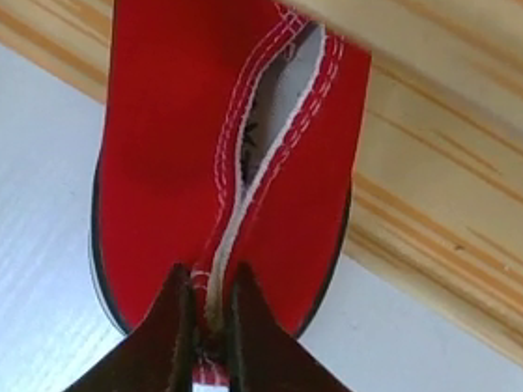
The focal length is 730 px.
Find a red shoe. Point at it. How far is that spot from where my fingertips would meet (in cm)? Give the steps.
Where the fingertips would meet: at (209, 279), depth ≈ 14.9 cm
Red shoe: at (197, 36), depth ≈ 17.3 cm
Ahead = object depth − fingertip depth = 17.3 − 14.9 = 2.4 cm
Right of the fingertips ≈ -0.3 cm
Down from the fingertips ≈ -5.4 cm
Straight-line distance = √(ahead² + right² + down²) = √(2.4² + (-0.3)² + (-5.4)²) = 5.9 cm
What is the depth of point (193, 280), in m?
0.134
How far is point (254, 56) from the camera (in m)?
0.167
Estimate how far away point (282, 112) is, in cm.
16.3
